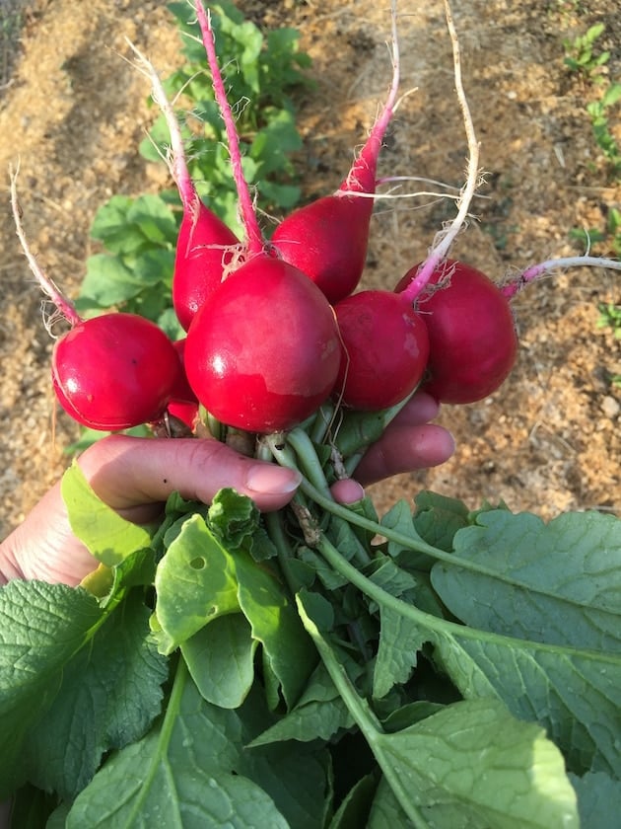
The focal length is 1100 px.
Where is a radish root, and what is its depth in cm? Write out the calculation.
Location: (36, 270)
Edge pixels: (9, 172), (72, 326)
Size in pixels = sqrt((72 - 9)^2 + (326 - 172)^2) = 166 px
Real size ≈ 5.4 cm
Depth = focal length * real size / size in pixels = 1100 * 5.4 / 166 = 35.8 cm
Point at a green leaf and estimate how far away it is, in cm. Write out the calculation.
Location: (99, 702)
Edge pixels: (45, 791), (148, 611)
Size in pixels = sqrt((148 - 45)^2 + (791 - 611)^2) = 207 px
Real size ≈ 5.7 cm
Depth = focal length * real size / size in pixels = 1100 * 5.7 / 207 = 30.3 cm
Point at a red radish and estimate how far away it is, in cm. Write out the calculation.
Location: (259, 323)
Edge pixels: (197, 0), (274, 429)
Size in pixels = sqrt((274 - 197)^2 + (429 - 0)^2) = 436 px
Real size ≈ 12.1 cm
Depth = focal length * real size / size in pixels = 1100 * 12.1 / 436 = 30.5 cm
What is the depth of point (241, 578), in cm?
29.8
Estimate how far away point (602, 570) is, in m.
0.319
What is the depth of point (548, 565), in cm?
32.3
